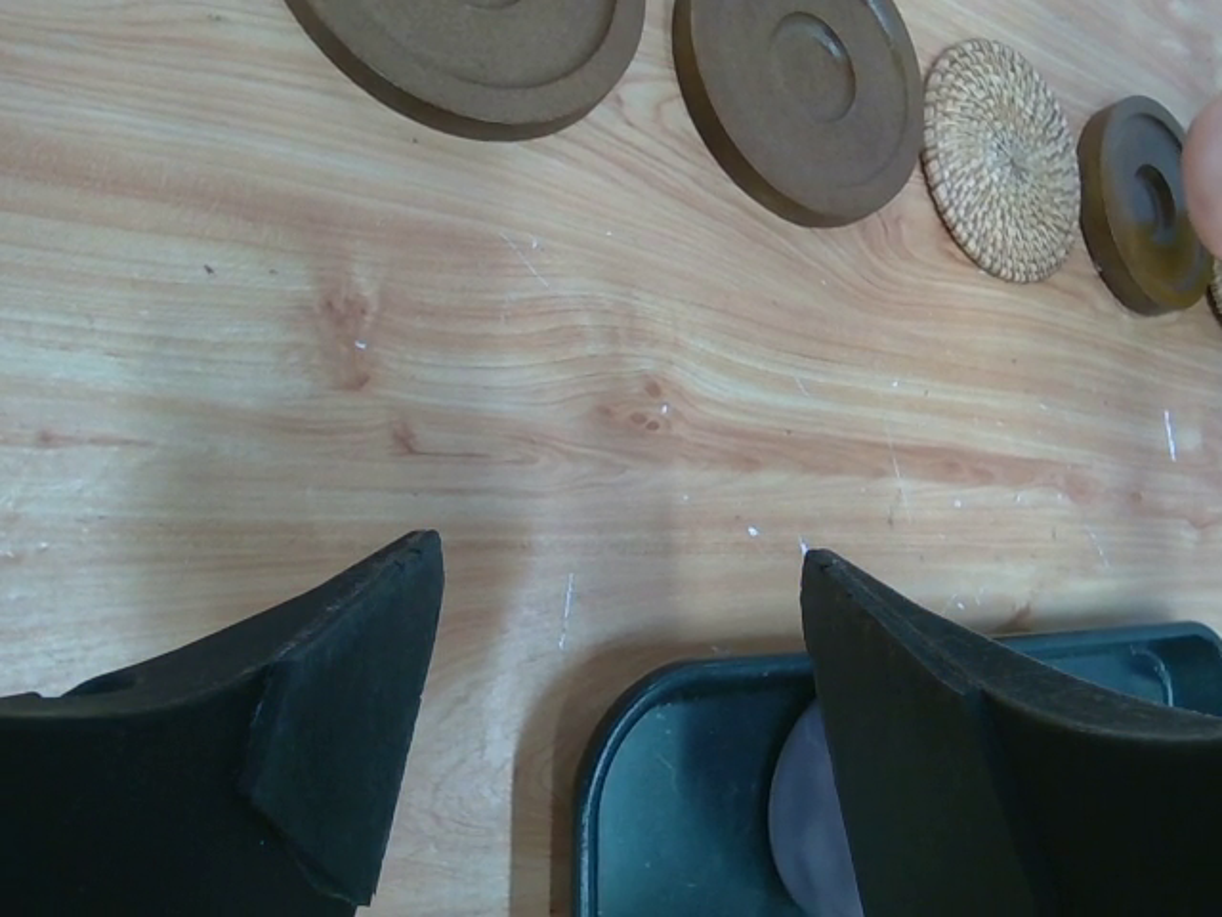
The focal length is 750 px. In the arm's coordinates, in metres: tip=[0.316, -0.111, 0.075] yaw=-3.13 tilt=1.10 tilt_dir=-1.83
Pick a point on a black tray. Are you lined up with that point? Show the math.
Black tray: at (680, 759)
Spot straight below the gripper: (510, 562)
Offset right in the image ≈ 0.056 m
Offset up in the image ≈ -0.058 m
Image right, in the arm's axes = (cos(yaw), sin(yaw)) = (cos(-3.13), sin(-3.13)) = (-1.000, -0.012)
Image up, in the arm's axes = (-sin(yaw), cos(yaw)) = (0.012, -1.000)
Move = offset right * image right + offset up * image up = 0.056 * (-1.000, -0.012) + (-0.058) * (0.012, -1.000) = (-0.057, 0.057) m
New position = tip + move = (0.316, -0.111) + (-0.057, 0.057) = (0.259, -0.054) m
Distance to move = sqrt((-0.057)^2 + 0.057^2) = 0.081 m
Lined up (within 0.02 m)? 0.081 >= 0.02, so no
